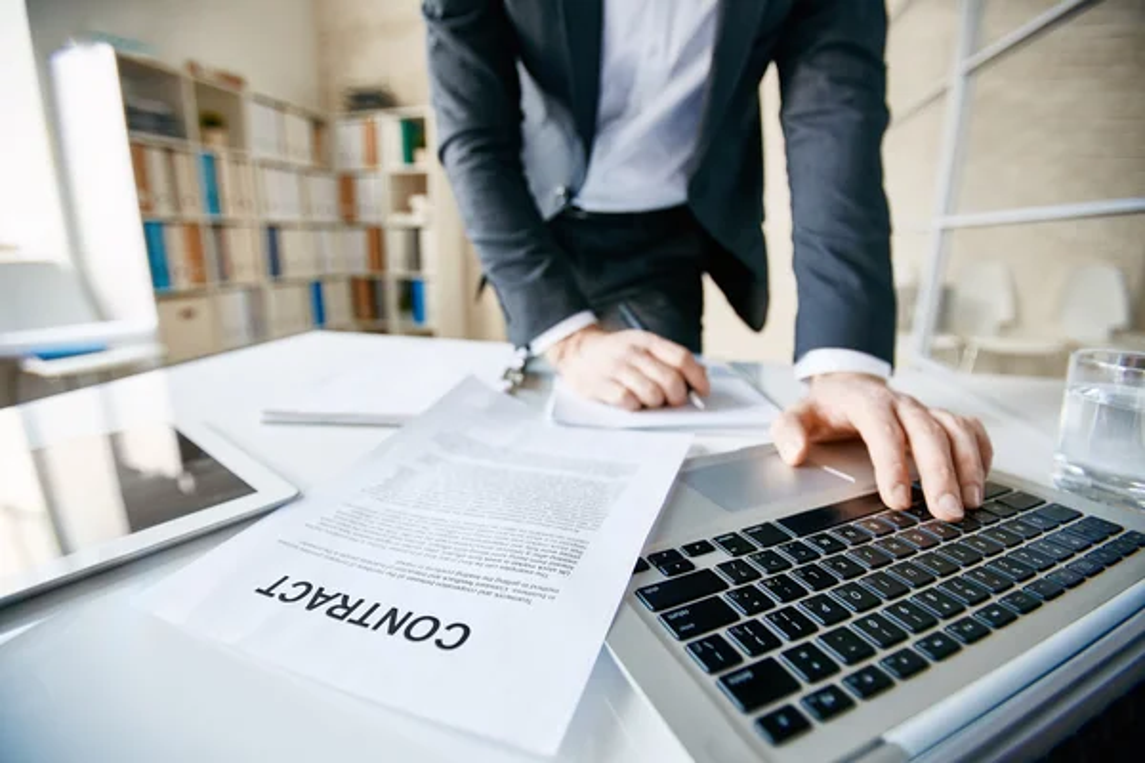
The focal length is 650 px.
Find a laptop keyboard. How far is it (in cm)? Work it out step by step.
Location: (865, 598)
Opposite edges: (678, 639), (1144, 536)
Size in pixels = √((1144 − 678)² + (639 − 536)²) = 477 px
True size ≈ 22.0 cm
Distance = focal length × true size ÷ size in pixels = 650 × 22.0 ÷ 477 = 30.0 cm
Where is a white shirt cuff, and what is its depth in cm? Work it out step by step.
Location: (840, 363)
Opposite edges: (796, 363), (890, 365)
Size in pixels = √((890 − 796)² + (365 − 363)²) = 94 px
True size ≈ 8.7 cm
Distance = focal length × true size ÷ size in pixels = 650 × 8.7 ÷ 94 = 60.2 cm
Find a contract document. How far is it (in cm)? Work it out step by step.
Location: (447, 569)
Opposite edges: (138, 603), (657, 512)
Size in pixels = √((657 − 138)² + (603 − 512)²) = 527 px
True size ≈ 26.3 cm
Distance = focal length × true size ÷ size in pixels = 650 × 26.3 ÷ 527 = 32.4 cm
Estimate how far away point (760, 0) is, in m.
0.694
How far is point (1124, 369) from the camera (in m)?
0.444
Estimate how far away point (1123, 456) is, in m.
0.426
